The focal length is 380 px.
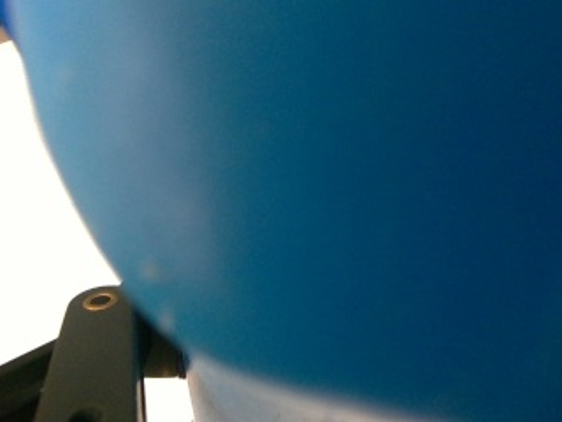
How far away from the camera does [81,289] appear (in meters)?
0.28

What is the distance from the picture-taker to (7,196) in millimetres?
332

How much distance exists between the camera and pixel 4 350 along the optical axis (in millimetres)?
254

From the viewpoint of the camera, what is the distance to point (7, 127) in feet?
1.27

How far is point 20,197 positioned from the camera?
13.02 inches

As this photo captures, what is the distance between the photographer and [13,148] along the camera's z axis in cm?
36.8

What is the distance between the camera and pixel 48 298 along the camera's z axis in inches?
10.84
